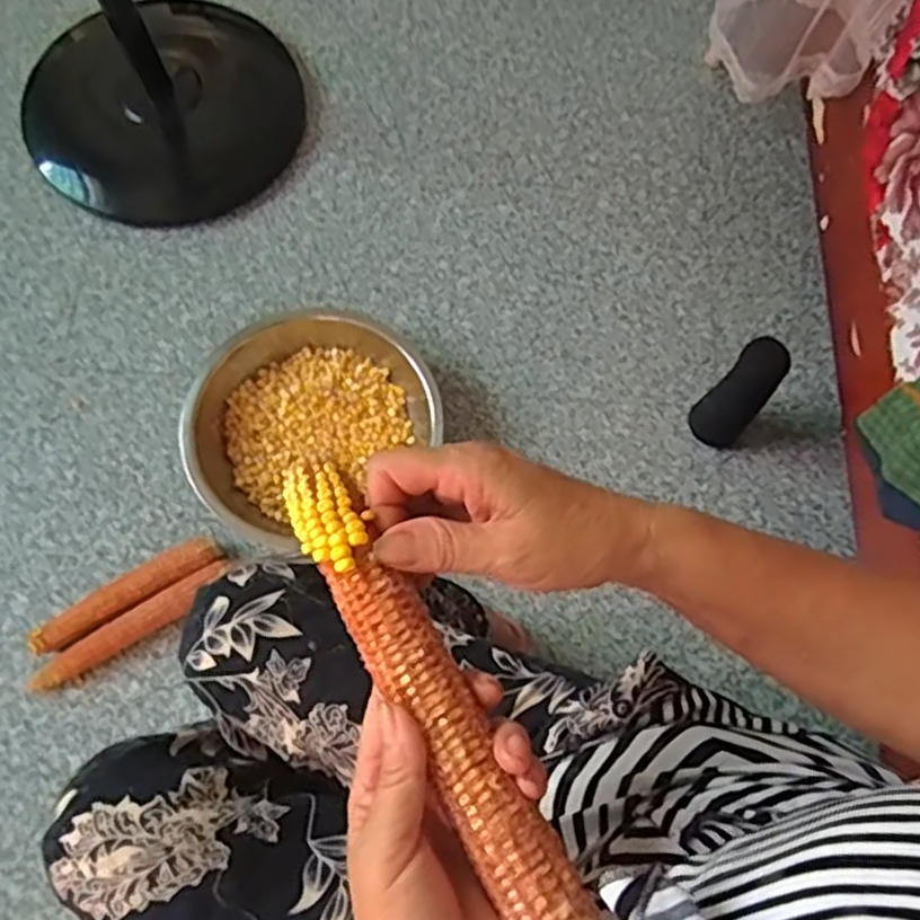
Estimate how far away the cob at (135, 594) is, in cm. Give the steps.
Opposite edges: (29, 648), (215, 542)
Physical size ≈ 23.0 cm
Size in pixels = √((215 − 29)² + (648 − 542)²) = 214 px
Focal length ≈ 800 px
Depth = focal length × physical size ÷ size in pixels = 800 × 23.0 ÷ 214 = 86.0 cm
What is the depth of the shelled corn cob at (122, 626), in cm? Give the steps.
Opposite edges: (27, 689), (230, 565)
Physical size ≈ 25.4 cm
Size in pixels = √((230 − 27)² + (689 − 565)²) = 238 px
Depth = focal length × physical size ÷ size in pixels = 800 × 25.4 ÷ 238 = 85.4 cm
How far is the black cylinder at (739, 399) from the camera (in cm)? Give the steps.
Opposite edges: (780, 341), (700, 442)
Physical size ≈ 14.4 cm
Size in pixels = √((780 − 700)² + (442 − 341)²) = 129 px
Depth = focal length × physical size ÷ size in pixels = 800 × 14.4 ÷ 129 = 89.3 cm
